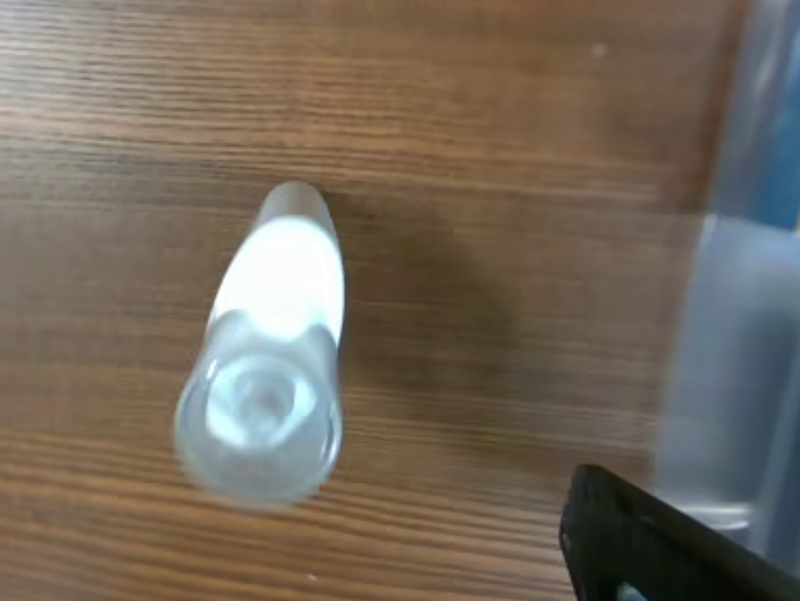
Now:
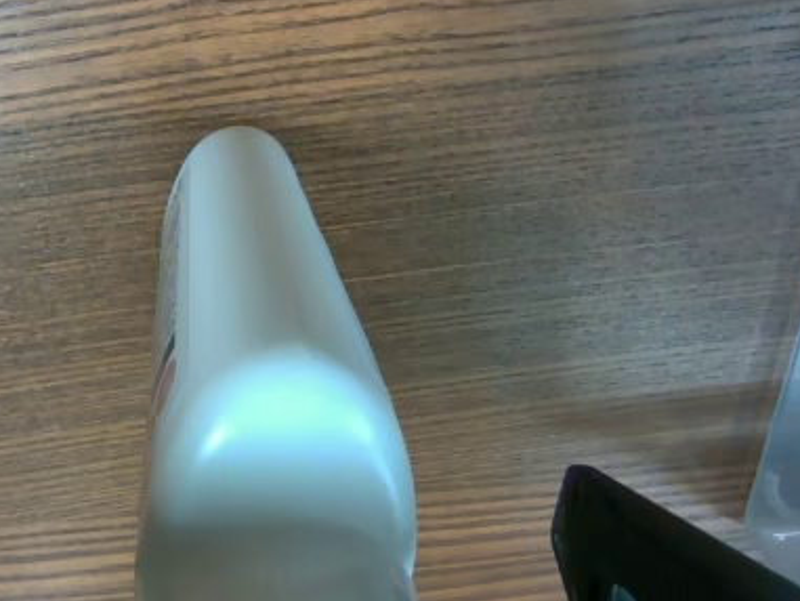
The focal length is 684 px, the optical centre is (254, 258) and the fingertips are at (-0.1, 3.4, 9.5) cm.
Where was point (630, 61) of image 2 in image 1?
[542, 193]
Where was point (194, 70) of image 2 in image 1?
[282, 148]
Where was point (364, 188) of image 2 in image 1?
[370, 240]
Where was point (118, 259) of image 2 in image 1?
[209, 254]
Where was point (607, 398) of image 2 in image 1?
[530, 435]
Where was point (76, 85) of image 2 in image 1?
[213, 143]
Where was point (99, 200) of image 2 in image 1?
[208, 214]
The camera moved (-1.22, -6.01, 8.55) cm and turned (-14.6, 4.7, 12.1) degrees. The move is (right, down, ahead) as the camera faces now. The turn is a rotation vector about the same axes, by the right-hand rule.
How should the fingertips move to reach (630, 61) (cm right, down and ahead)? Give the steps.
In image 1: (542, 193)
Lens distortion: small
Corrected for the turn = (542, 193) rotated by (14.6, -4.7, -12.1) degrees = (456, -42)
Parallax in x = 456 - 630 = -174 px
Pixels from centre = 456 - 254 = 202 px
Depth = (focal length * move right - pixels from centre * move ahead) / parallax = (684 * (-1.22) - 202 * 8.55) / (-174) = (-834.48 - 1727.1) / (-174) = -2561.58 / (-174) = 14.7 cm
Right of the camera = (x - centre x) * depth / focal length = (630 - 254) * 14.7 / 684 = 8.1 cm
Down from the camera = (y - centre y) * depth / focal length = (61 - 258) * 14.7 / 684 = -4.2 cm
Offset = (right, down, depth) - fingertips = (8.1, -4.2, 14.7) - (-0.1, 3.4, 9.5) = (8.2, -7.6, 5.2) cm
Would the fingertips close on that exact spot? no
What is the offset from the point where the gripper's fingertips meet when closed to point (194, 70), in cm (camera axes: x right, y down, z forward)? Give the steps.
In image 1: (282, 148)
Lens distortion: small
Corrected for the turn = (282, 148) rotated by (14.6, -4.7, -12.1) degrees = (181, -39)
Parallax in y = -39 - 70 = -109 px
Pixels from centre = -39 - 258 = -297 px
Depth = (focal length * move down - pixels from centre * move ahead) / parallax = (684 * (-6.01) - (-297) * 8.55) / (-109) = (-4110.84 - (-2539.35)) / (-109) = -1571.49 / (-109) = 14.4 cm
Right of the camera = (x - centre x) * depth / focal length = (194 - 254) * 14.4 / 684 = -1.3 cm
Down from the camera = (y - centre y) * depth / focal length = (70 - 258) * 14.4 / 684 = -4.0 cm
Offset = (right, down, depth) - fingertips = (-1.3, -4.0, 14.4) - (-0.1, 3.4, 9.5) = (-1.2, -7.4, 4.9) cm
Would the fingertips close on that exact spot? no
